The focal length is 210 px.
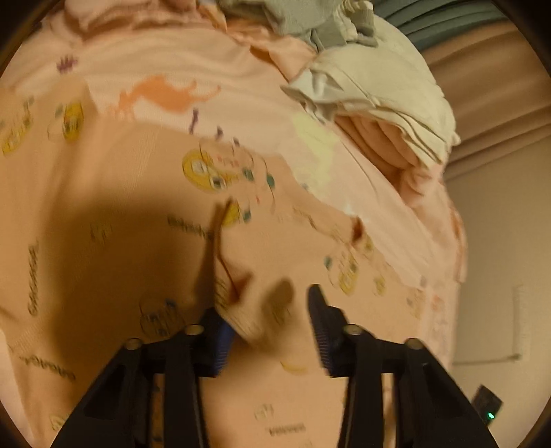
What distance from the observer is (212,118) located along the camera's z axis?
0.134 meters

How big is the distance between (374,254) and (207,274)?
0.188 m

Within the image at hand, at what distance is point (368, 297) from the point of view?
0.645 feet

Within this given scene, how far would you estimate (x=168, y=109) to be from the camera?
114 millimetres

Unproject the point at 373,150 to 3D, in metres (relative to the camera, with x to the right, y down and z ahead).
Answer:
(0.157, -0.137, 0.291)

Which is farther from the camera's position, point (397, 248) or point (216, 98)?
point (397, 248)

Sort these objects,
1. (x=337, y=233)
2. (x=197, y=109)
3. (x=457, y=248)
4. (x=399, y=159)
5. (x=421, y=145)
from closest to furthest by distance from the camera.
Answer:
1. (x=197, y=109)
2. (x=337, y=233)
3. (x=421, y=145)
4. (x=399, y=159)
5. (x=457, y=248)

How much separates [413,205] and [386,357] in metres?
0.325

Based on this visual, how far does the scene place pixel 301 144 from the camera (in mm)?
184

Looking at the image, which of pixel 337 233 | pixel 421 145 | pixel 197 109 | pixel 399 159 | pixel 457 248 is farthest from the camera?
pixel 457 248

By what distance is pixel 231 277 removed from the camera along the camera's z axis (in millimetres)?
103

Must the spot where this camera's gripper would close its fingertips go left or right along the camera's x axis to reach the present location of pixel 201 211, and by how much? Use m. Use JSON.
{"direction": "left", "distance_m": 0.042}

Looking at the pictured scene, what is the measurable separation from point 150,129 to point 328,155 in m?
0.168

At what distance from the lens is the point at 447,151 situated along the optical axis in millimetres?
231

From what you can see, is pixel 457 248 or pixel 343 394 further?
pixel 457 248

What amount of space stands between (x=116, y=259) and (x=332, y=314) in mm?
107

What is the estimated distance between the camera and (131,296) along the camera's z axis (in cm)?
8.3

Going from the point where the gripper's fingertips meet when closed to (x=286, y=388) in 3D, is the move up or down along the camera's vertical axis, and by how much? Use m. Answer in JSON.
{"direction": "down", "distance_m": 0.066}

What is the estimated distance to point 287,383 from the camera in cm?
11.6

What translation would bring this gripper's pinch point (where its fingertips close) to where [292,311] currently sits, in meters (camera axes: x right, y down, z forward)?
(0.012, 0.014, 0.004)

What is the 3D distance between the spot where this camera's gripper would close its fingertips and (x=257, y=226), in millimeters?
43

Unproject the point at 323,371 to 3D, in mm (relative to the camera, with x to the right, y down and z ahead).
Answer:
(37, 103, 136)

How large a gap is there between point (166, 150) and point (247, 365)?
13.6 centimetres

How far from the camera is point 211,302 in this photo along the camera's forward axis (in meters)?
0.108

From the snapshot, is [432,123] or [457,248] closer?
[432,123]

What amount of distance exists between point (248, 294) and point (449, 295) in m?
0.713

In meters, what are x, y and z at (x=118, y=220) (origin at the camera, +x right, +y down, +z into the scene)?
(-0.079, -0.008, 0.086)
